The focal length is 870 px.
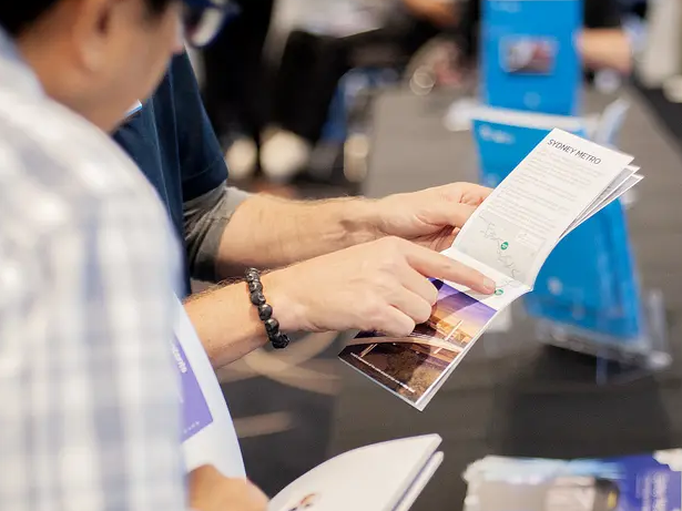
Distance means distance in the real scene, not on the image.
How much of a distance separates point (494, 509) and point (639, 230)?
99 cm

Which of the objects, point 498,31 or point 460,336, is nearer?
point 460,336

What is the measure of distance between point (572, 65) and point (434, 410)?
3.99 feet

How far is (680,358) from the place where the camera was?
1.23m

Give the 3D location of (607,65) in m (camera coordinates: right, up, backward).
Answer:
(0.89, 0.63, -2.87)

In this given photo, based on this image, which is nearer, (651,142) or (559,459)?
(559,459)

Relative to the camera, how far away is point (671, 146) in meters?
2.18

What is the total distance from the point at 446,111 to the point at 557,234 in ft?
5.86

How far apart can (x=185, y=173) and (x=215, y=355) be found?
35 centimetres

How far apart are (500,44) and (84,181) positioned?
183 cm

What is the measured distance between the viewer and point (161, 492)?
1.50 feet

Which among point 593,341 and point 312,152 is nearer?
point 593,341

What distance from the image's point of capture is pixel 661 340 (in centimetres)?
128

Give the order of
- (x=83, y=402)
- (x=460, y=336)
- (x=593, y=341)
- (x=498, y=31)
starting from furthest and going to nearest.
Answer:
(x=498, y=31) > (x=593, y=341) > (x=460, y=336) > (x=83, y=402)

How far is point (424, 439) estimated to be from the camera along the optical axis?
855 millimetres

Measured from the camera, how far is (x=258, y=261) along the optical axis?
121 centimetres

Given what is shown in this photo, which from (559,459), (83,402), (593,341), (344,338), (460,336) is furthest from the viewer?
(344,338)

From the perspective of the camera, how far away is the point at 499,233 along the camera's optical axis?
932 mm

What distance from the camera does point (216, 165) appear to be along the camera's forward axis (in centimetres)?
122

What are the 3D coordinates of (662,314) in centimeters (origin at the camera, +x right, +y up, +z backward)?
(51, -9, -136)

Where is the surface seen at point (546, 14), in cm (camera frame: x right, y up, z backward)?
(49, 57, -205)

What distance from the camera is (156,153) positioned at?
1.04 metres

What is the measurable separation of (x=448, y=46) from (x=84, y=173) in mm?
3384
